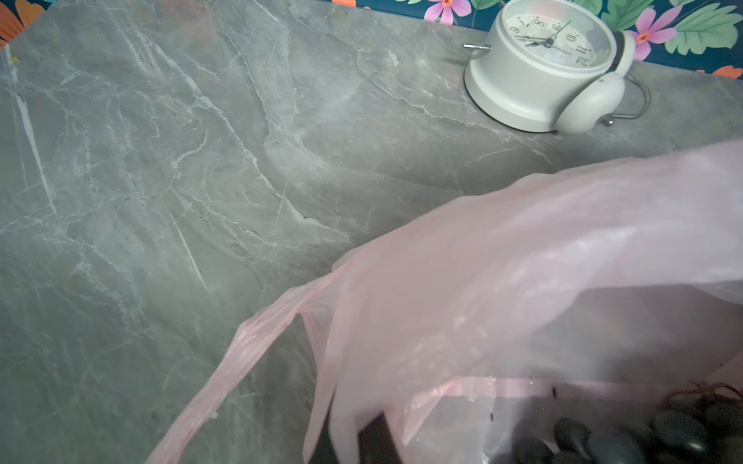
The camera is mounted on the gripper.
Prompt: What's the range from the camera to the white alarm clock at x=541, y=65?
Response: About 20.9 centimetres

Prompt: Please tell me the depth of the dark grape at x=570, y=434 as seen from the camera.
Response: About 13.6 centimetres

